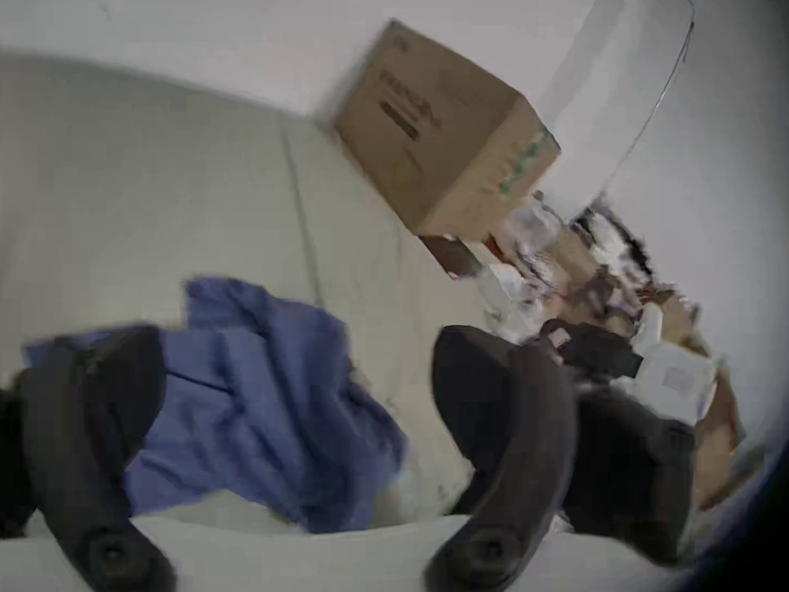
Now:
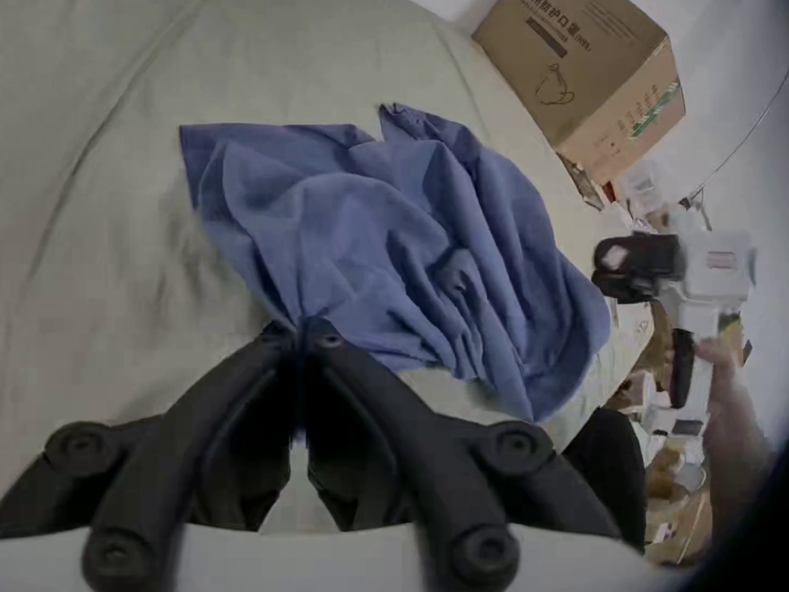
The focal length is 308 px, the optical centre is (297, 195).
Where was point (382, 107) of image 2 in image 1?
[186, 285]
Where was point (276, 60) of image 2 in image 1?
[90, 254]
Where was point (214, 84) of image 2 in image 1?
[39, 295]
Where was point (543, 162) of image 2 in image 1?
[392, 258]
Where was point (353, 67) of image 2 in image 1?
[165, 238]
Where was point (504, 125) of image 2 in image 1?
[342, 237]
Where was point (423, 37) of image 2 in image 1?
[263, 157]
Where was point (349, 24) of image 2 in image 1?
[174, 176]
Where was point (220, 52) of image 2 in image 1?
[44, 255]
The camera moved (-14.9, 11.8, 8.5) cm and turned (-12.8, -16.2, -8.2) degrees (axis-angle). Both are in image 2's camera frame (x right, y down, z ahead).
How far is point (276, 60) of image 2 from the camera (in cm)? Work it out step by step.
In image 1: (90, 254)
Lens distortion: too large to triangulate
Depth by eye ≈ 33.9 cm
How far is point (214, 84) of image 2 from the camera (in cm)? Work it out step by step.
In image 1: (39, 295)
Lens distortion: too large to triangulate
Depth by eye ≈ 28.2 cm
